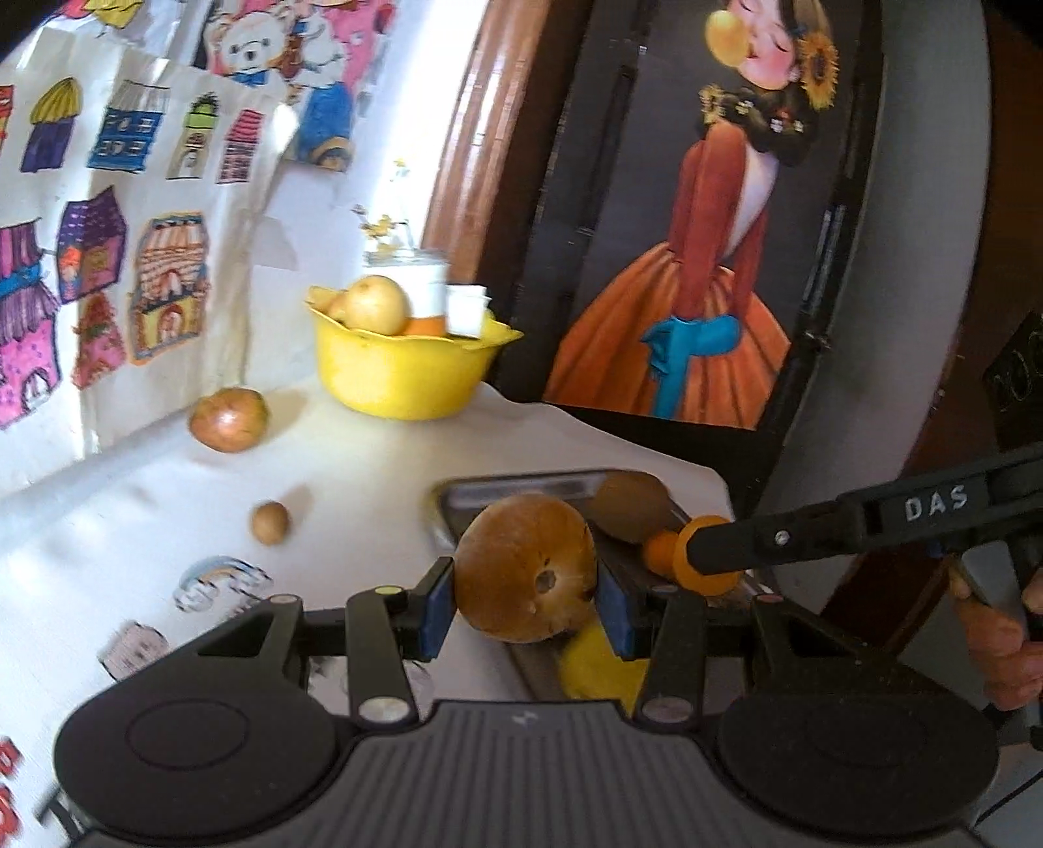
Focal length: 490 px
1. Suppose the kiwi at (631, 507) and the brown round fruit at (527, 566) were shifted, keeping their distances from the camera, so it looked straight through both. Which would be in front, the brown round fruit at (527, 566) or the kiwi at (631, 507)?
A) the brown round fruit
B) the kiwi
A
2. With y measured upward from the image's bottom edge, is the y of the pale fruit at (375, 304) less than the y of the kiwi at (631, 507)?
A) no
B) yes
A
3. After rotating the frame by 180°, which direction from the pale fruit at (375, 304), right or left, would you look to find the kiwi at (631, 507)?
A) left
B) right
A
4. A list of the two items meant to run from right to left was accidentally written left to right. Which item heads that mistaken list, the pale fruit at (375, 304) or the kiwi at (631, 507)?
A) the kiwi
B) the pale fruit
B
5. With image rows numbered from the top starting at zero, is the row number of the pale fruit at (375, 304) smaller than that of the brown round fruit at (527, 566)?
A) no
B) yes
B
